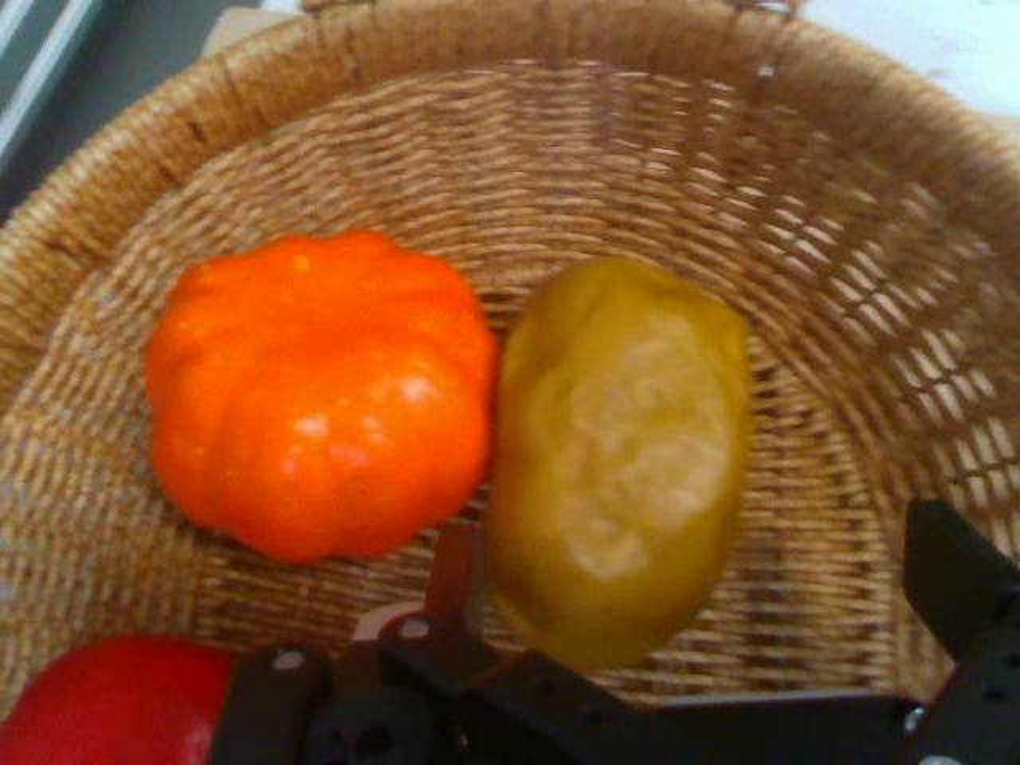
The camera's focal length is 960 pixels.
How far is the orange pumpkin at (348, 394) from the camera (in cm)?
20.2
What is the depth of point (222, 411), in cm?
19.2
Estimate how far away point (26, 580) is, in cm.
21.2
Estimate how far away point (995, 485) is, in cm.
21.7
